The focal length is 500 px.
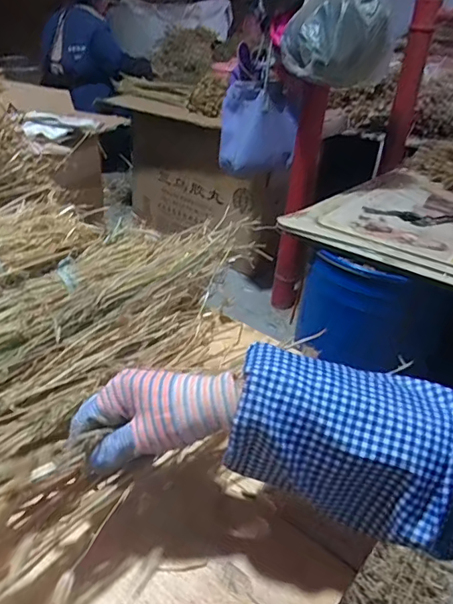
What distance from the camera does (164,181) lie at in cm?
222.4

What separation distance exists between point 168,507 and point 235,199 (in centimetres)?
164.7

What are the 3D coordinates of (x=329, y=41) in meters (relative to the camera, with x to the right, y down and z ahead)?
(0.251, -0.637, 1.241)

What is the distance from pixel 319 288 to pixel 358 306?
0.331 ft

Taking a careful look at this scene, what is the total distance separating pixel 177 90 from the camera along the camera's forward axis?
217.3cm

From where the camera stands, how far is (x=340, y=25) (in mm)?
1252

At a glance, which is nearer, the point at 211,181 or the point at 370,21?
the point at 370,21

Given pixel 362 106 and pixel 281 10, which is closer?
pixel 281 10

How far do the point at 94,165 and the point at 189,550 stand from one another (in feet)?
4.875

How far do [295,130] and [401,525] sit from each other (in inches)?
56.62

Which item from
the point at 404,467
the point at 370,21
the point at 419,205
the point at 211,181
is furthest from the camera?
the point at 211,181

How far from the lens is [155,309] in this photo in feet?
2.122

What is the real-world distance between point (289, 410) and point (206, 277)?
407 millimetres

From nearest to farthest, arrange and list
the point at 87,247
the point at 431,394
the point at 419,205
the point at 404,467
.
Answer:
1. the point at 404,467
2. the point at 431,394
3. the point at 87,247
4. the point at 419,205

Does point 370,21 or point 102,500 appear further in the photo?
point 370,21

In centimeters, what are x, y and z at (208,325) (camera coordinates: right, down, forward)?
(-2.6, 3.2, 68.9)

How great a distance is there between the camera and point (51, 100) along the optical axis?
5.488ft

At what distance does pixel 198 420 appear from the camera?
0.380 meters

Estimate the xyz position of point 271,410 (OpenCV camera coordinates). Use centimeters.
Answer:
(3.2, 7.7, 36.1)

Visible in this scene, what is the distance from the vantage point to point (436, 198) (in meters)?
1.559

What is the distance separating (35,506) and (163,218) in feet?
6.804

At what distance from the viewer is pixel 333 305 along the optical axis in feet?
3.863

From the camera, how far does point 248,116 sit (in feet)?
5.103
